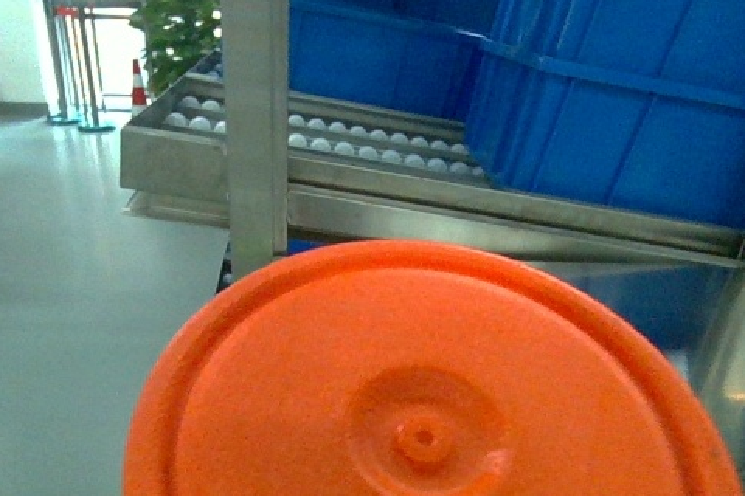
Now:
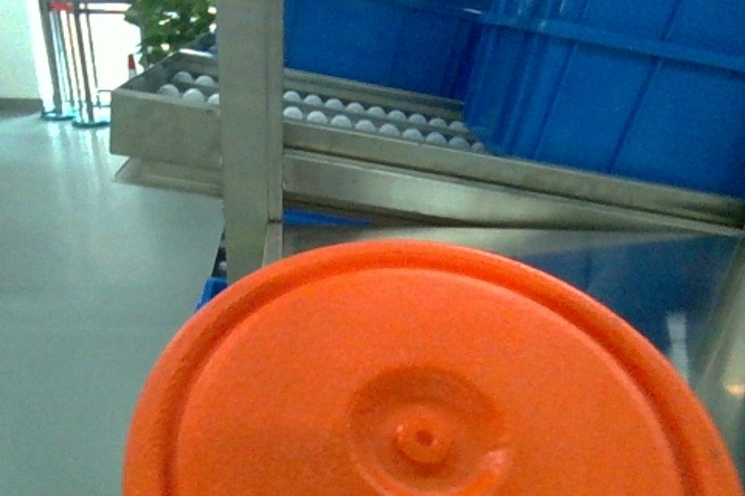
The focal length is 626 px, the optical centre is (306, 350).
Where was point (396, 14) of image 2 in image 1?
[399, 38]
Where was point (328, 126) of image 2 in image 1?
[332, 155]
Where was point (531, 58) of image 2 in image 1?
[530, 92]
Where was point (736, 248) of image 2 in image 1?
[731, 278]
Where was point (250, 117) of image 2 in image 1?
[255, 155]
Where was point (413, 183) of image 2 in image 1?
[414, 217]
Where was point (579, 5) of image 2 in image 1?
[576, 43]
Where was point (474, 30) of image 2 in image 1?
[474, 54]
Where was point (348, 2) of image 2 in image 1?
[351, 26]
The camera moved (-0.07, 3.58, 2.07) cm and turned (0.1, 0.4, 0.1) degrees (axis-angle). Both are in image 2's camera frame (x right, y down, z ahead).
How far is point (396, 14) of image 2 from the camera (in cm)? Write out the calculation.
Same point in image 1: (399, 38)
Lens distortion: small
With the camera's turn undone = (399, 38) rotated by (-0.1, -0.4, -0.1) degrees = (394, 40)
Shift in y = 40 - 14 = 26 px
Pixels from centre = 40 - 350 = -310 px
Depth = (focal length · move down - pixels from centre · move ahead) / shift = (626 · 3.58 - (-310) · 2.07) / 26 = (2241.08 - (-641.7)) / 26 = 2882.78 / 26 = 110.9 cm
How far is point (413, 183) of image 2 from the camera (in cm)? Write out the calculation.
Same point in image 1: (414, 217)
Lens distortion: small
With the camera's turn undone = (414, 217) rotated by (-0.1, -0.4, -0.1) degrees = (409, 218)
Shift in y = 218 - 183 = 35 px
Pixels from centre = 218 - 350 = -132 px
Depth = (focal length · move down - pixels from centre · move ahead) / shift = (626 · 3.58 - (-132) · 2.07) / 35 = (2241.08 - (-273.24)) / 35 = 2514.32 / 35 = 71.8 cm
